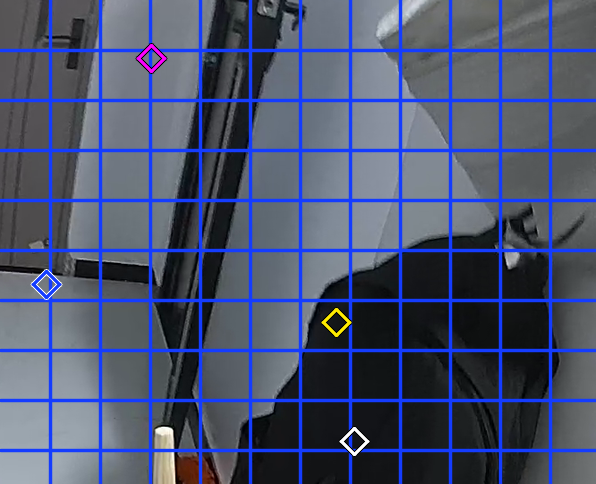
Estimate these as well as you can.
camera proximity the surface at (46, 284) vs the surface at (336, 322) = surface at (336, 322)
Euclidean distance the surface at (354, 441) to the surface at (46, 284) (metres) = 1.926
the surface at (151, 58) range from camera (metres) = 2.034
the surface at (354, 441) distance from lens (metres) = 0.383
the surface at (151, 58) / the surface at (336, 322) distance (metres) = 1.861
